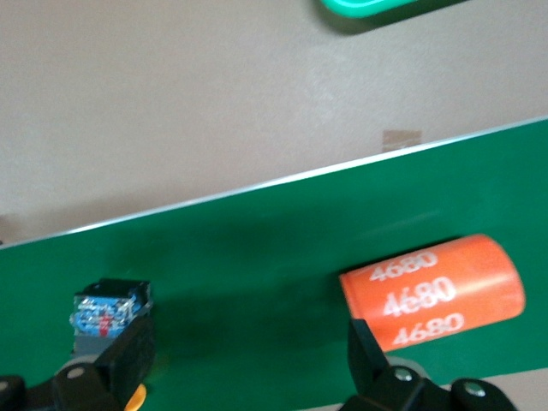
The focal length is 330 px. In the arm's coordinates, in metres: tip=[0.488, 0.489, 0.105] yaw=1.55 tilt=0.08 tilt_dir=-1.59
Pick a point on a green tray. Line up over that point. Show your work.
Green tray: at (242, 265)
Spot straight below the gripper: (263, 294)
Error right in the picture: about -0.012 m
Error up in the picture: about 0.018 m
Picture right, in the arm's axes = (cos(yaw), sin(yaw)) = (cos(1.55), sin(1.55)) = (0.021, 1.000)
Picture up, in the arm's axes = (-sin(yaw), cos(yaw)) = (-1.000, 0.021)
Move = error right * picture right + error up * picture up = -0.012 * (0.021, 1.000) + 0.018 * (-1.000, 0.021) = (-0.018, -0.012) m
New position = tip + move = (0.488, 0.489) + (-0.018, -0.012) = (0.470, 0.477) m
Length of the move = sqrt((-0.018)^2 + (-0.012)^2) = 0.022 m
Lined up before the move (within 0.02 m)? 0.022 >= 0.02, so no
